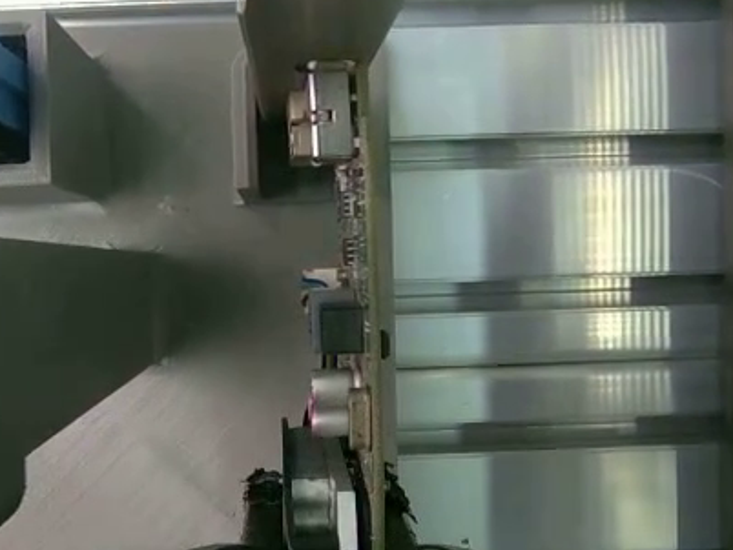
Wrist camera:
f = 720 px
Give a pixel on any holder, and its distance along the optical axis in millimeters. (53, 330), 86mm
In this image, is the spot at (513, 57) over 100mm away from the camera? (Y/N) Y
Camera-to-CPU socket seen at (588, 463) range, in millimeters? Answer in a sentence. I can't find the CPU socket in this picture.
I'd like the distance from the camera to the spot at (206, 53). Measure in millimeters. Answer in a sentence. The camera is 193mm from the spot at (206, 53).
